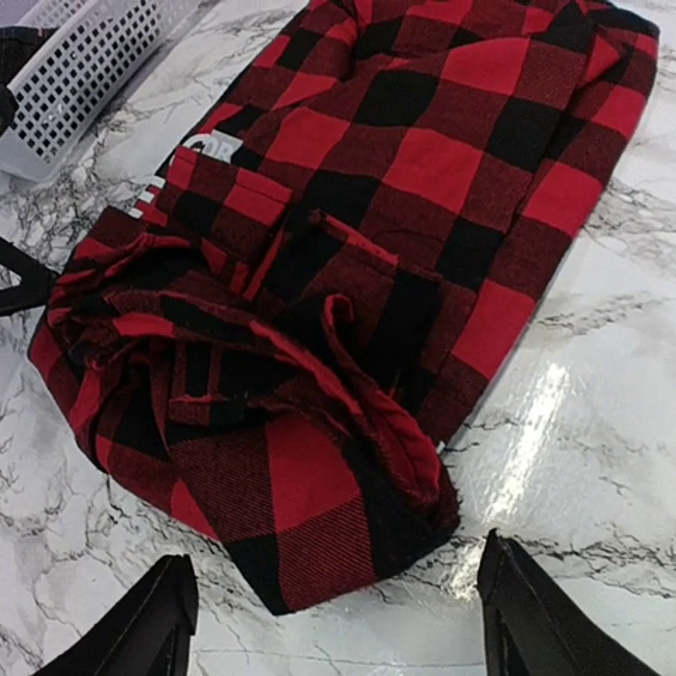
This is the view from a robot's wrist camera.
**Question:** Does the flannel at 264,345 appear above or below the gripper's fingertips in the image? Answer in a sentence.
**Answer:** In the image, the flannel at 264,345 is above the gripper's fingertips.

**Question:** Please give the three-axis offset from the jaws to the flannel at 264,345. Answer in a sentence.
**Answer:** The gripper-frame move from the fingertips to the flannel at 264,345 is 0.7 inches left, 0.9 inches up and 2.5 inches forward.

